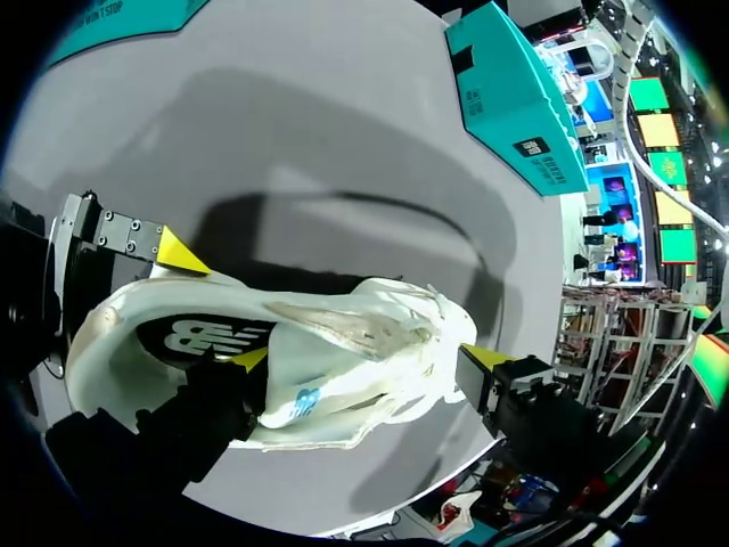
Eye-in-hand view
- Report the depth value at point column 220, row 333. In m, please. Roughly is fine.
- ~0.11 m
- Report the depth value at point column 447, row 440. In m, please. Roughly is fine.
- ~0.29 m
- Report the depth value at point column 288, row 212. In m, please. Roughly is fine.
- ~0.18 m
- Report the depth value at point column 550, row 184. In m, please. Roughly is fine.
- ~0.40 m
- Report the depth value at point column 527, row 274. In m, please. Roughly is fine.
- ~0.41 m
